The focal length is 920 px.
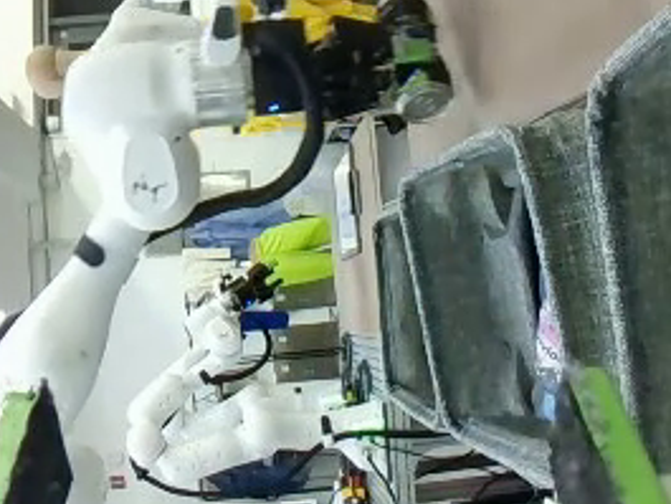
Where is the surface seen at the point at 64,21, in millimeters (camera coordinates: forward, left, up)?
(5096, 1585, 1334)

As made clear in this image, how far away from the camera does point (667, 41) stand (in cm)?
35.1

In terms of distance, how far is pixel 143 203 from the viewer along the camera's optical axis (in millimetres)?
830

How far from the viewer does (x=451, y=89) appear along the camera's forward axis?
37.37 inches

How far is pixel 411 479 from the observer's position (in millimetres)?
2339

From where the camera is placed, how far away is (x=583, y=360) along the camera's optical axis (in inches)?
19.32

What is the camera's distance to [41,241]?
5.27 meters

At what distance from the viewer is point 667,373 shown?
41.2 centimetres

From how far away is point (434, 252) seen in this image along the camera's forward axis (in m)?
0.77

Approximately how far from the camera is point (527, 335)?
0.74m

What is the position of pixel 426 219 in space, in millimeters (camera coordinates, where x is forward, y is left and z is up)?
(768, -76, 27)

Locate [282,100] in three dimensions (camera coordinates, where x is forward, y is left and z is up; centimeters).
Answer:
(84.2, 4.9, 14.0)
